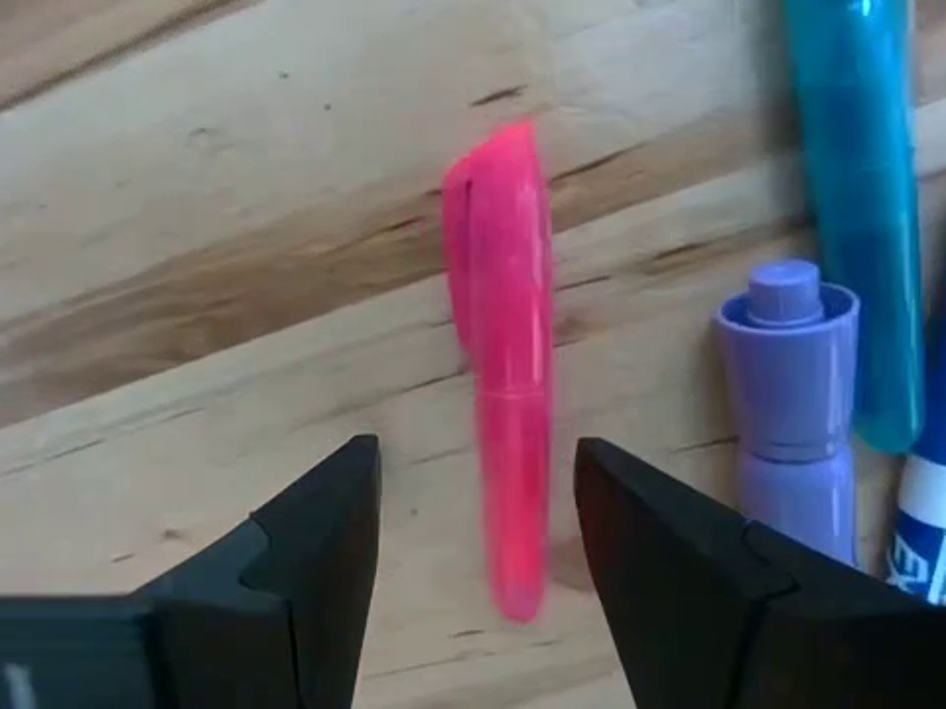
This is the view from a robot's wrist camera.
Input: If this shot were printed on clear film and looked at from the front, would the pink marker at 507,355 appear on the right or left of the purple marker at 783,426?
[A] left
[B] right
Output: A
Input: If a scanner read this picture from top to bottom, which of the teal marker at 862,197 or the pink marker at 507,355 would get scanned last?
[A] the pink marker
[B] the teal marker
Output: A
Input: In the picture, if the teal marker at 862,197 slid a little to the left, would the sideways gap between the teal marker at 862,197 and the pink marker at 507,355 widen?
[A] yes
[B] no
Output: B
Input: If objects were handed over in order from the top of the image to the bottom, which of the teal marker at 862,197 or the pink marker at 507,355 would be handed over last?
[A] the teal marker
[B] the pink marker
Output: B
Input: Which side edge of the image, left or right, would the teal marker at 862,197 reach if pushed sideways along the longest route out?
[A] right
[B] left
Output: B
